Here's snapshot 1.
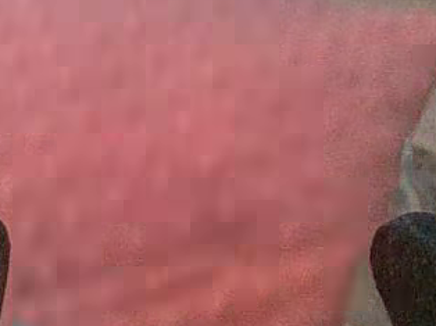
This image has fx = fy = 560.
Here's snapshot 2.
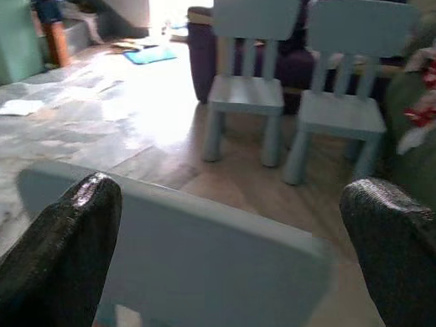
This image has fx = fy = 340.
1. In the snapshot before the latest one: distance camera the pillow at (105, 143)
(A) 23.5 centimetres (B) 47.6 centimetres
A
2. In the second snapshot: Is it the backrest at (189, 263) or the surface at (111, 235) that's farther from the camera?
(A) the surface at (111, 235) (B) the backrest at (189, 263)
B
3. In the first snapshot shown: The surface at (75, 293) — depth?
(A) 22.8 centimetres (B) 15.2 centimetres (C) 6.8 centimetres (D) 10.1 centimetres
A
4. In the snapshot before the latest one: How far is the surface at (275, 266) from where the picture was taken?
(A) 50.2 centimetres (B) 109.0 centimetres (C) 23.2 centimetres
C
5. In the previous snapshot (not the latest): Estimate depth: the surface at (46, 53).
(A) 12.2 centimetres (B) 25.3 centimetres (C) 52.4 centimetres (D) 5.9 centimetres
B
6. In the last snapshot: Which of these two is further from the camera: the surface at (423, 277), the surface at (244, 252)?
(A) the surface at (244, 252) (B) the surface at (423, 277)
A
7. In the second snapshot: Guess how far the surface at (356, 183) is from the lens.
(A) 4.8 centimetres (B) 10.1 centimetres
B
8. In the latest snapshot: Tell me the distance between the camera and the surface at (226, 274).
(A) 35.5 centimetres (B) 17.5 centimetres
A
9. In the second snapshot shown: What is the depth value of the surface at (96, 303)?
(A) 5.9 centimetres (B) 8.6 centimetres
B
